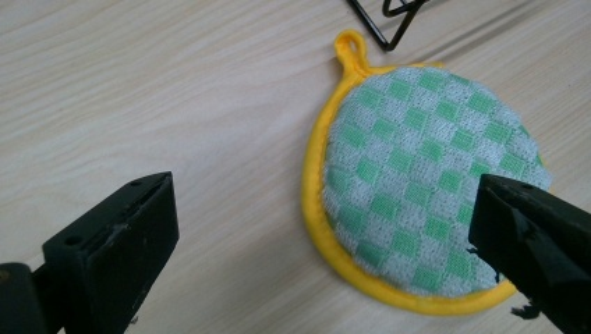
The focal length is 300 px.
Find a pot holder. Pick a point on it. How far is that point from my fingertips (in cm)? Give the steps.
Where the fingertips would meet: at (321, 187), depth ≈ 11.4 cm
Pot holder: at (416, 131), depth ≈ 13.7 cm
Ahead = object depth - fingertip depth = 13.7 - 11.4 = 2.3 cm
Right of the fingertips ≈ 4.5 cm
Down from the fingertips ≈ -2.4 cm
Straight-line distance = sqrt(ahead^2 + right^2 + down^2) = sqrt(2.3^2 + 4.5^2 + (-2.4)^2) = 5.6 cm
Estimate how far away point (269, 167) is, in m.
0.16
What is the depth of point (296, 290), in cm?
14.3
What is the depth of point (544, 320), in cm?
14.8
